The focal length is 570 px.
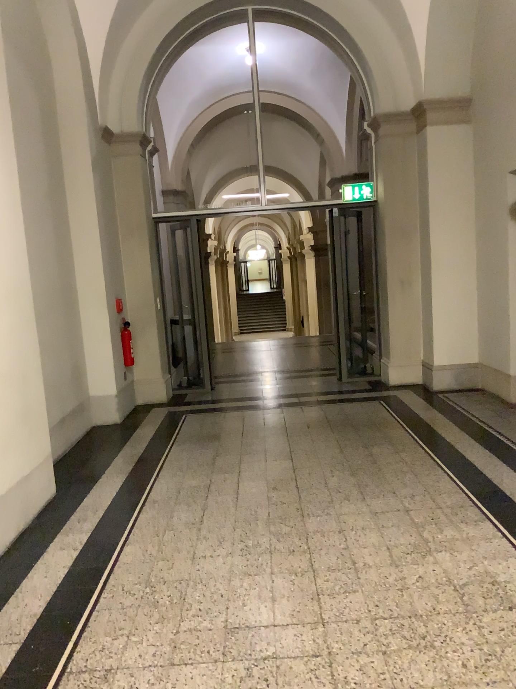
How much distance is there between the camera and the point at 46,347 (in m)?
4.68

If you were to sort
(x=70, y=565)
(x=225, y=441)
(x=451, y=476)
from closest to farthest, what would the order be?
(x=70, y=565) < (x=451, y=476) < (x=225, y=441)

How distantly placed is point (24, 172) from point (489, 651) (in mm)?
3722

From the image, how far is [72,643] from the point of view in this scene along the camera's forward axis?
2.31 metres

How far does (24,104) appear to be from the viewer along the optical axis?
3965 millimetres

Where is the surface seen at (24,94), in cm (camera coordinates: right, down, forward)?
(-162, -169, 399)

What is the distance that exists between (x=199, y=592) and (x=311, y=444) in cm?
218

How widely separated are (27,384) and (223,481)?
145 centimetres

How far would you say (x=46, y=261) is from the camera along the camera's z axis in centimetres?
491

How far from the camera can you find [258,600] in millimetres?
2543

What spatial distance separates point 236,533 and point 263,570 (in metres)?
0.44

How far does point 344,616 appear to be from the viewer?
7.81 ft

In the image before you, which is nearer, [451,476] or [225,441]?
[451,476]

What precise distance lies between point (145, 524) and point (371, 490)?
1.42m

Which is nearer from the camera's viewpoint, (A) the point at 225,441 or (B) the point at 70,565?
(B) the point at 70,565

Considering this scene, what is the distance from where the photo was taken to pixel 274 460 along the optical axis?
434 centimetres

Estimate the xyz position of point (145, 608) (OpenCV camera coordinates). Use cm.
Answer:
(-49, 120, 253)

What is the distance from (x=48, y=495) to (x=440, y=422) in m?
3.20

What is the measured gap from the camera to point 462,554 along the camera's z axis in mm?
2795

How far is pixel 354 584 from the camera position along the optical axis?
2.62m

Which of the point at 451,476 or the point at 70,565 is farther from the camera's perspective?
the point at 451,476

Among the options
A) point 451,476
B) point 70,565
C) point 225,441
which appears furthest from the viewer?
point 225,441

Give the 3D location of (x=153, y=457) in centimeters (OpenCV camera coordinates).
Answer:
(-83, 97, 459)
